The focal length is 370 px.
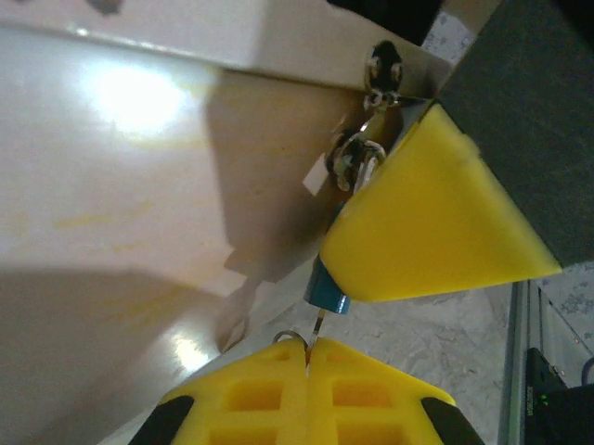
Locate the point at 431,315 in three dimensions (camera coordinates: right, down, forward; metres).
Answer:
(0.127, 0.091, 0.357)

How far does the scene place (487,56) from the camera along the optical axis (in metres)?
0.06

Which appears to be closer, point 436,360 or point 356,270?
point 356,270

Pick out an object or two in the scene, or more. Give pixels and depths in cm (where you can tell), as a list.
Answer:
- small bluish-black padlock [327,289]: 8.1 cm
- thin key [316,326]

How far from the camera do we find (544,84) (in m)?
0.06

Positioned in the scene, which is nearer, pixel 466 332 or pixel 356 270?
pixel 356 270

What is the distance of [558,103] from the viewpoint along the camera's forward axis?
0.195ft

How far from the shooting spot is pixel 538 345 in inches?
19.54

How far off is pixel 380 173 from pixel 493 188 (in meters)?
0.02

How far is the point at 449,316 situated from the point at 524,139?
1.172 feet

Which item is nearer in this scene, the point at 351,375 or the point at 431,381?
the point at 351,375

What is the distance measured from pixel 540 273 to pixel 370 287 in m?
0.03

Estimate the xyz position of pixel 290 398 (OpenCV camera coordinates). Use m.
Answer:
(-0.002, 0.031, 0.064)

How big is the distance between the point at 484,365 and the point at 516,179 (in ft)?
1.25

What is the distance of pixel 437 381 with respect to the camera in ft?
1.01

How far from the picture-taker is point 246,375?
0.235ft

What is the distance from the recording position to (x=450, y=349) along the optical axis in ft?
1.14

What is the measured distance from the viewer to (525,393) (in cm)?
39.6
